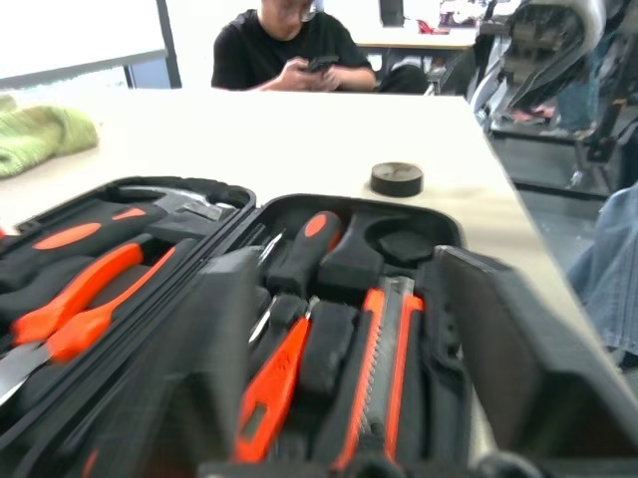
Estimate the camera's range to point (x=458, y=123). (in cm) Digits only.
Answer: 54.8
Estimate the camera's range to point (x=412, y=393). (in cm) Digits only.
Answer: 16.0
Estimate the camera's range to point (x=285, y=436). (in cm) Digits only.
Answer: 14.6
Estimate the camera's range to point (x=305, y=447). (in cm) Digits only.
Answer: 14.3
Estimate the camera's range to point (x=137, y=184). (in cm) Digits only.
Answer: 31.1
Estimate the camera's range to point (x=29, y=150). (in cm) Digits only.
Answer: 39.9
